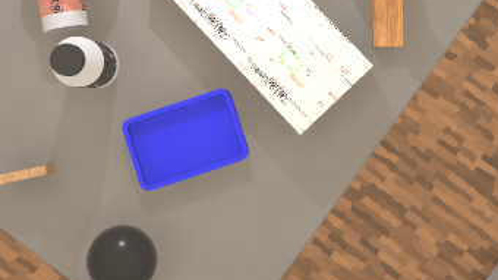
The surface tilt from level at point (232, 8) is 0 degrees.
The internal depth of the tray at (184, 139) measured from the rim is 1.2 centimetres.
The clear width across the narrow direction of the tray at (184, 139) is 6.7 centimetres.
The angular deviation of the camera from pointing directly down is 4 degrees.
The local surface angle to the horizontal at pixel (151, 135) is 0 degrees.
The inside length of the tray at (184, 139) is 10.6 centimetres.
